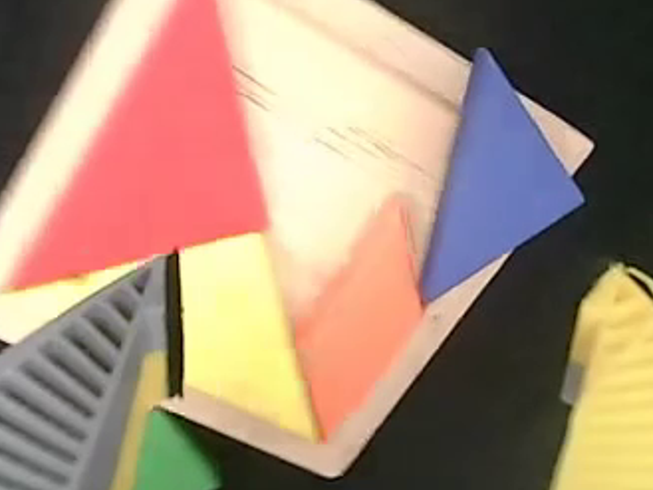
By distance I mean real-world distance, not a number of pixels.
Straight-line distance, the spot at (x=487, y=411) to the spot at (x=648, y=167): 3.4 inches.
The spot at (x=175, y=195) sits 8.9 inches from the camera.
The straight-line distance between the spot at (x=233, y=62) and the spot at (x=175, y=195) is 1.5 inches.
The spot at (x=487, y=411) appears at a camera distance of 11.2 inches.
From the viewpoint of this photo, the spot at (x=590, y=157) is 9.9 inches away.
The distance between the lens and the spot at (x=544, y=32) is 9.1 inches.
Relative to the camera, the spot at (x=86, y=453) sits at a depth of 3.6 inches.
